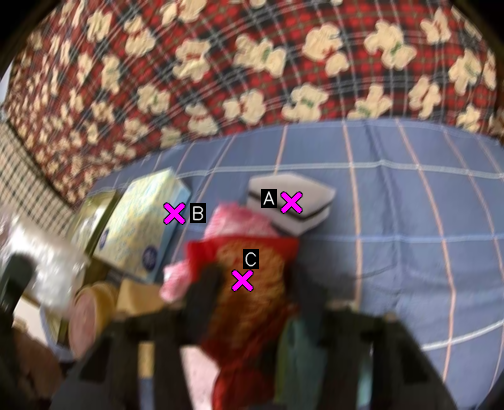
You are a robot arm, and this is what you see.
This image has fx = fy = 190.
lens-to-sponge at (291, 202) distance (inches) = 5.1
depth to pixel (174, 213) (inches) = 8.7
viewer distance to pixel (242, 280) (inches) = 3.7
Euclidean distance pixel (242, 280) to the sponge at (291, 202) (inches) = 2.5
